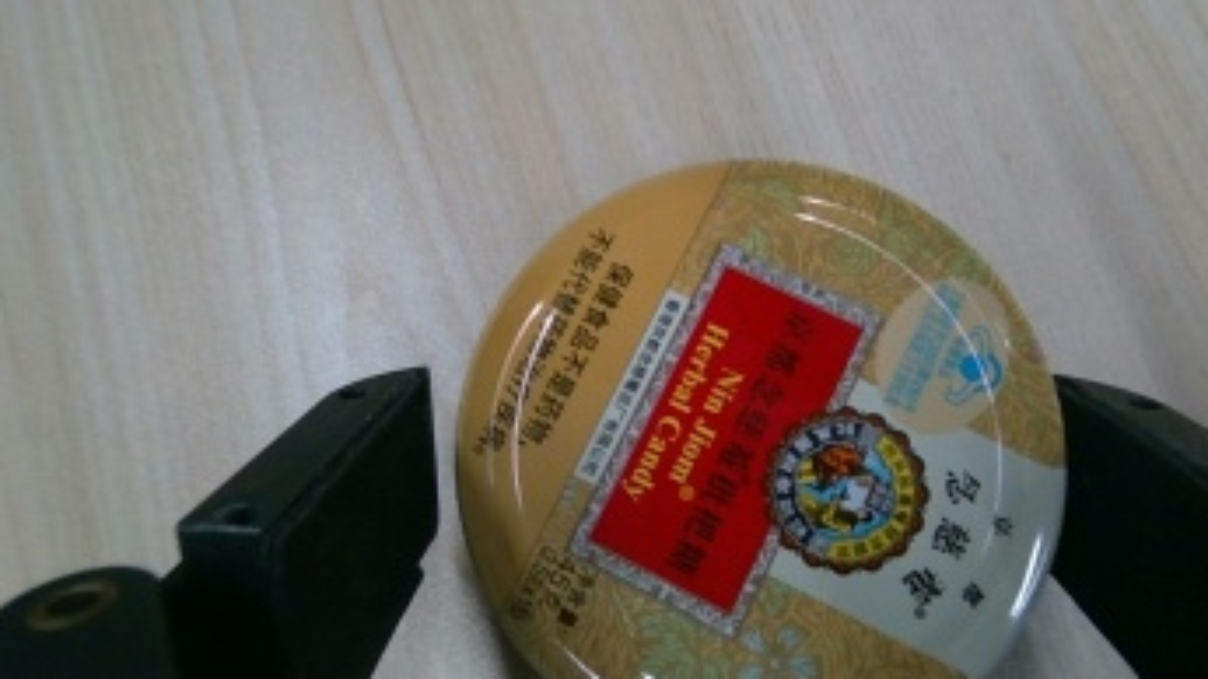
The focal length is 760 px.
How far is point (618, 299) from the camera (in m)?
0.09
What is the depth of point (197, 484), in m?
0.11
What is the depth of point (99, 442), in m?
0.12
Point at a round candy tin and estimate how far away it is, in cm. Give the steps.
Location: (765, 463)
Endpoints: (456, 463), (1062, 463)
Size in pixels = 1062 − 456 = 606 px
Real size ≈ 6.9 cm
Depth = focal length × real size ÷ size in pixels = 760 × 6.9 ÷ 606 = 8.7 cm
